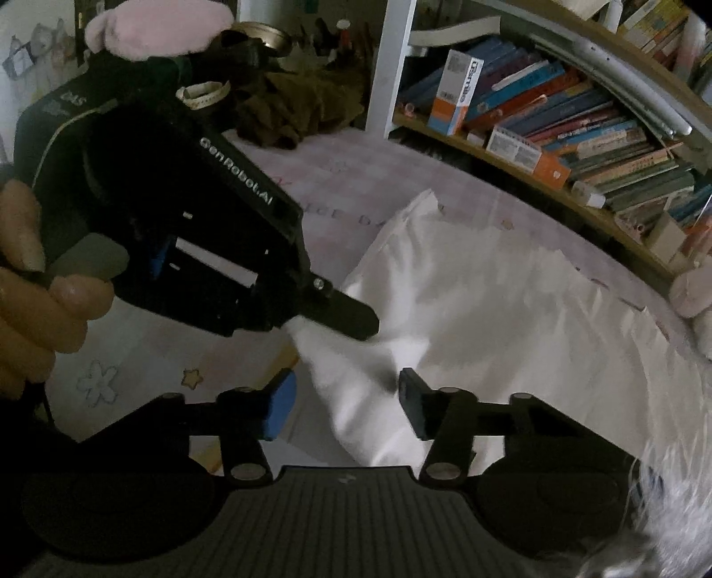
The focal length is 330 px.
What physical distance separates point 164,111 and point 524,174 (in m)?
0.52

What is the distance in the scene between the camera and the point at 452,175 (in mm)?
458

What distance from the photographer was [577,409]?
22.0 cm

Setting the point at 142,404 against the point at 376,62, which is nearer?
the point at 142,404

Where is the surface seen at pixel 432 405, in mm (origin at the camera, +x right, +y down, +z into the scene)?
(27, 33, 95)

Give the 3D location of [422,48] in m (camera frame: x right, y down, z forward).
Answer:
(0.136, -0.431, 0.449)

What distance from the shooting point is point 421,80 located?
1.607ft

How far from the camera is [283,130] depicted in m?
0.41

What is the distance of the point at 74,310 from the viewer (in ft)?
0.30

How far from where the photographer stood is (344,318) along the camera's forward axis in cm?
15.9

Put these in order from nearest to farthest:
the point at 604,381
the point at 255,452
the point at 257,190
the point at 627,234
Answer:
the point at 255,452 < the point at 257,190 < the point at 604,381 < the point at 627,234

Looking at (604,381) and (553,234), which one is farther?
(553,234)

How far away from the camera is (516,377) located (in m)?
0.24

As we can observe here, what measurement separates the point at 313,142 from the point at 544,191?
1.214ft

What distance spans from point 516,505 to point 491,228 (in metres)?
0.35

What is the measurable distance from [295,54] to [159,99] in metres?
0.69

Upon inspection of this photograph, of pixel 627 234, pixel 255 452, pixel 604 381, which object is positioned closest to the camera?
pixel 255 452

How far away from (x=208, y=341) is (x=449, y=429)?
0.20 meters

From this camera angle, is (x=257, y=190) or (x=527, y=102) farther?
(x=527, y=102)

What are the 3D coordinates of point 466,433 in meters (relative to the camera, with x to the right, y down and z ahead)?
(0.028, 0.032, 0.068)

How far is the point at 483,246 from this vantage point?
0.33 meters

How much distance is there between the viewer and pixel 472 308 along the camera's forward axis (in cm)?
27.8

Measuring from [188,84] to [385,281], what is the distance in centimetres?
51.6
